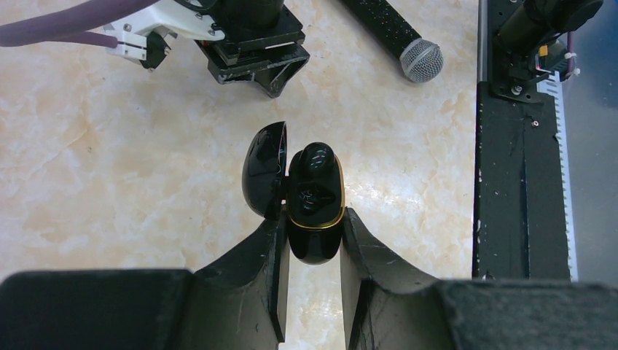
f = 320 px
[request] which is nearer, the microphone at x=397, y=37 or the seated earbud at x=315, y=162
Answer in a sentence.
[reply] Looking at the microphone at x=397, y=37 and the seated earbud at x=315, y=162, what sits nearer the lens is the seated earbud.
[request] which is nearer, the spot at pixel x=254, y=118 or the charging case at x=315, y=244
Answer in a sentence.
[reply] Looking at the spot at pixel x=254, y=118 and the charging case at x=315, y=244, what sits nearer the lens is the charging case at x=315, y=244.
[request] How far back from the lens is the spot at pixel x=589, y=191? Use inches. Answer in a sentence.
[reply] In this image, the depth of the spot at pixel x=589, y=191 is roughly 16.2 inches.
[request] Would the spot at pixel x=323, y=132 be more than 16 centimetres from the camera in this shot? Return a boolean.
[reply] true
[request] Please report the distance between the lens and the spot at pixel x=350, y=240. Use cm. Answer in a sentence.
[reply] The camera sees the spot at pixel x=350, y=240 at a depth of 10.0 centimetres.
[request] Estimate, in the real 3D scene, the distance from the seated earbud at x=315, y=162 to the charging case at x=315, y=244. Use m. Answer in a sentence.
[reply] The distance separating the seated earbud at x=315, y=162 and the charging case at x=315, y=244 is roughly 0.031 metres.
